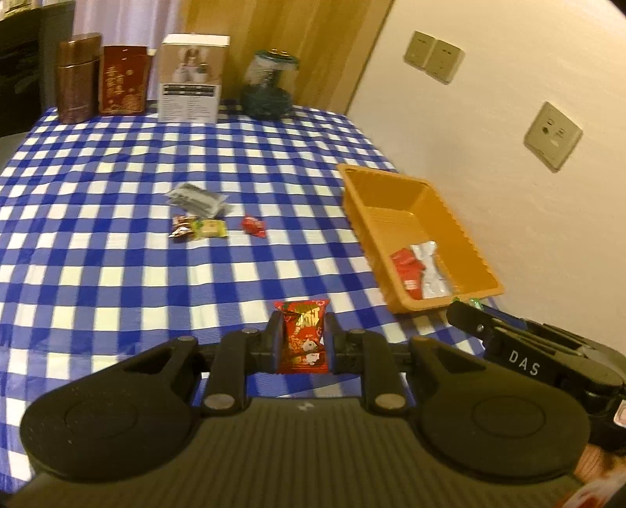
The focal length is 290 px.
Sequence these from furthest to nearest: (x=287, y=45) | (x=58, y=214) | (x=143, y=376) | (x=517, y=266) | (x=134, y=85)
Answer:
(x=287, y=45), (x=134, y=85), (x=517, y=266), (x=58, y=214), (x=143, y=376)

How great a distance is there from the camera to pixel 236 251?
37.3 cm

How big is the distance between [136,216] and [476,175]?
0.59 meters

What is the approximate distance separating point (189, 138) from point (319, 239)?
339 millimetres

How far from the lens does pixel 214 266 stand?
1.137ft

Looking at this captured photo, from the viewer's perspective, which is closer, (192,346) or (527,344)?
(192,346)

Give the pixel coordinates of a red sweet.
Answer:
(253, 226)

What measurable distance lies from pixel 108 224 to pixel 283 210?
0.27 meters

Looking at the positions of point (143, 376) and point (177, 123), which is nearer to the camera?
point (143, 376)

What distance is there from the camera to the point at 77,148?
410mm

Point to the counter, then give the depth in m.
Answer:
(117,164), 0.418 m

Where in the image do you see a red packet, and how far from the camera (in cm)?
(304, 336), 13.6 cm

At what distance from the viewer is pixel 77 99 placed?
1.396 feet

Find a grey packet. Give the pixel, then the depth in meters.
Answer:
[196,197], 0.388 meters

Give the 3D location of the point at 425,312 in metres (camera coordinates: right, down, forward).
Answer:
(0.176, 0.095, 0.389)

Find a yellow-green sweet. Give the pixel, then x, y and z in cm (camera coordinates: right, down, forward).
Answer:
(211, 228), at (-12.2, -2.3, 37.1)

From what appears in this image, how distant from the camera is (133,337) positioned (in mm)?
253

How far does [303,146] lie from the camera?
61.9cm

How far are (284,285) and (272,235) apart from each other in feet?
0.28

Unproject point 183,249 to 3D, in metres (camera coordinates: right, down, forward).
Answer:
(-0.154, 0.004, 0.351)

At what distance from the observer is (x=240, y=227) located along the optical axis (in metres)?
0.40

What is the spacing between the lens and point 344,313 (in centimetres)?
35.2
